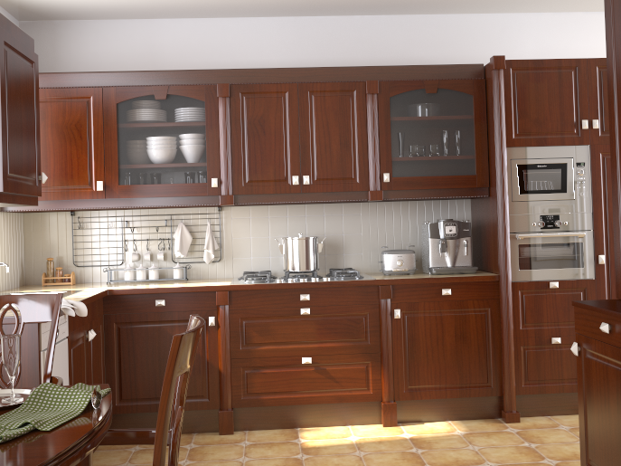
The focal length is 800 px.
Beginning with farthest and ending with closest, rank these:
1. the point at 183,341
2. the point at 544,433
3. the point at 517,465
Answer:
the point at 544,433, the point at 517,465, the point at 183,341

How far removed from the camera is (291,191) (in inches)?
179

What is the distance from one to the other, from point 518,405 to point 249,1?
2789 millimetres

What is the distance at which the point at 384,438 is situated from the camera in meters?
4.21

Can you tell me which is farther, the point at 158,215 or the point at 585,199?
the point at 158,215

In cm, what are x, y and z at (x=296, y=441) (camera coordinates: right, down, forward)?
(-7, 109, 422)

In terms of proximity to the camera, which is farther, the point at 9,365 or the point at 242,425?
the point at 242,425

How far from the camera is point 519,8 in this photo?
4983 millimetres

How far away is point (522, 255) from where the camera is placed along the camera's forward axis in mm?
4525

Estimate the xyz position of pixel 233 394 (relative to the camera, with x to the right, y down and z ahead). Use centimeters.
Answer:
(-42, 88, 443)

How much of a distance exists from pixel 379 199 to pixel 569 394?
5.07 feet

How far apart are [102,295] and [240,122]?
1.23 metres

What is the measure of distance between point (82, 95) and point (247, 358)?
174 cm

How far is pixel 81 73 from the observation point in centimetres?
450

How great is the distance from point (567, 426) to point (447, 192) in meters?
1.43

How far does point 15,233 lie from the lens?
4.76 metres

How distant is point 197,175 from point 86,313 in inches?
49.3

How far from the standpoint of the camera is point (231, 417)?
4.39 meters

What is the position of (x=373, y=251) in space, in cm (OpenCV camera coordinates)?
(40, 11, 505)

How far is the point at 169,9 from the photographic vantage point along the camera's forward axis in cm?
475

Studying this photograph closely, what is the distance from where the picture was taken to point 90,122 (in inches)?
177

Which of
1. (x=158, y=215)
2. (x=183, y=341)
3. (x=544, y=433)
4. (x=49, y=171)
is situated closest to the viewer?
(x=183, y=341)

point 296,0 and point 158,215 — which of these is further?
point 158,215
